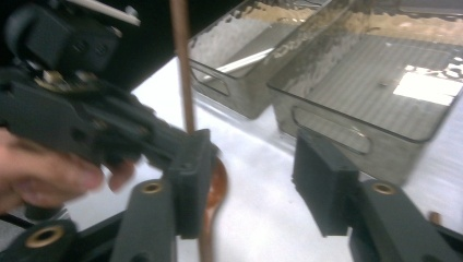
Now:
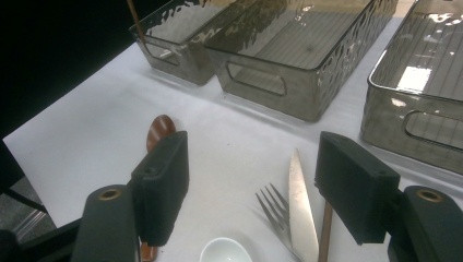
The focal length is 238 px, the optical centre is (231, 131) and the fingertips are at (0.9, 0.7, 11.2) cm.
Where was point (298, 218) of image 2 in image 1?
out of view
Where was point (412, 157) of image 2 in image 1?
out of view
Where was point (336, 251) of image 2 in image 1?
out of view
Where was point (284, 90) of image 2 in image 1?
[369, 149]
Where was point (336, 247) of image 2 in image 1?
out of view
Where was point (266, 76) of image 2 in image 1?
[345, 130]
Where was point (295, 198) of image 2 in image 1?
out of view
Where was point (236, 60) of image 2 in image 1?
[307, 107]
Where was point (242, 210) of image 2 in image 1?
out of view
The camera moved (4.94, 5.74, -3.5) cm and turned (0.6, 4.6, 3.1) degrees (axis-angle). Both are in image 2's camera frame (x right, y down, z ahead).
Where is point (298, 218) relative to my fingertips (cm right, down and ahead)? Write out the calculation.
Same point in image 1: out of view, so can't triangulate
Estimated depth ≈ 20.1 cm
Right of the camera ≈ 5.7 cm
Down from the camera ≈ 7.5 cm
From the fingertips = (right, down, depth) - fingertips = (5.7, 7.5, 20.1) - (0.9, 0.7, 11.2) = (4.8, 6.8, 8.9) cm
Between the fingers? no
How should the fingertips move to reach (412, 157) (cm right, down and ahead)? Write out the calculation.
Same point in image 1: out of view, so can't triangulate
Estimated depth ≈ 21.3 cm
Right of the camera ≈ 16.4 cm
Down from the camera ≈ 2.4 cm
From the fingertips = (right, down, depth) - fingertips = (16.4, 2.4, 21.3) - (0.9, 0.7, 11.2) = (15.5, 1.7, 10.1) cm
Between the fingers? no
